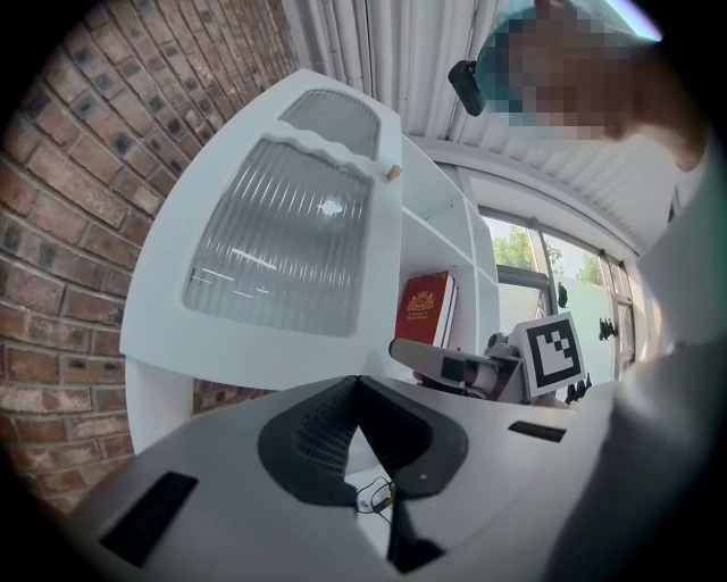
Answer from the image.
depth of the surface at (436, 142): 1092 mm
range to the surface at (451, 324): 485 mm
the surface at (369, 280) z-depth: 204 mm
the surface at (317, 188) depth estimate: 210 mm
the surface at (426, 264) observed depth: 532 mm
nearer to lens (the surface at (244, 315) / the surface at (446, 318)): the surface at (244, 315)
est. distance the surface at (317, 188) to the surface at (426, 264): 424 mm
